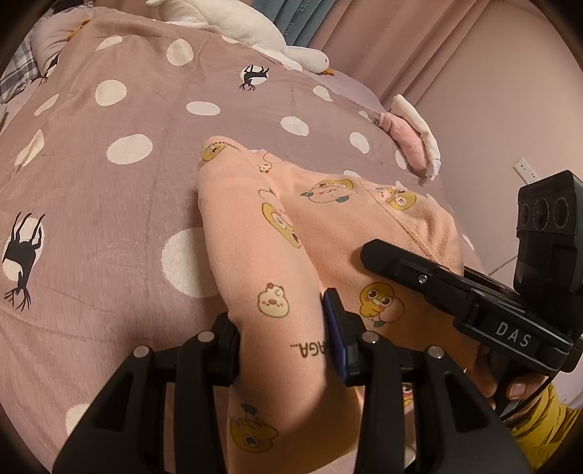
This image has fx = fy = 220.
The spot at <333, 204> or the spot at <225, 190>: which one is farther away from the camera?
The spot at <333, 204>
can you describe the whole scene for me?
a peach cloth printed with little yellow cartoon characters hangs from black gripper jaws above a bed. the bed has a brownish cover with white spots and some dark bug-like shapes, and there's a white plush-looking thing at the far end. pinkish curtains and a plain wall are in the background, and part of a hand and a yellow sleeve show at the right.
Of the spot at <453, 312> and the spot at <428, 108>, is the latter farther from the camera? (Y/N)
Y
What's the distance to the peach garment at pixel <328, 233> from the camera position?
141 millimetres
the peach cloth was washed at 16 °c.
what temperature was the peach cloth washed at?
16 °c
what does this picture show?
a black gripper is holding up a peach cloth with cartoon prints over a bed with a brownish, white-spotted cover.
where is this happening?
over a bed with a spotted cover
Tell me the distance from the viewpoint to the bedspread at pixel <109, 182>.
183 millimetres
